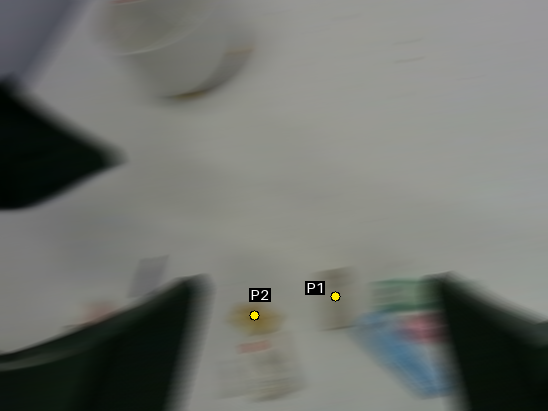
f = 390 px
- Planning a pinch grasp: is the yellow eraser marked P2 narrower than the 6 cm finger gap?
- yes
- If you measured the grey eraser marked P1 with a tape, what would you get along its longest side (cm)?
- A ruler laid along the grey eraser marked P1 would read about 5.5 cm.
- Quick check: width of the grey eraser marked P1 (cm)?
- To fit around the grey eraser marked P1, the fingers should spread 2.2 cm.
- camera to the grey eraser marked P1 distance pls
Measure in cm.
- From where the picture was taken, the grey eraser marked P1 is about 35.9 cm away.
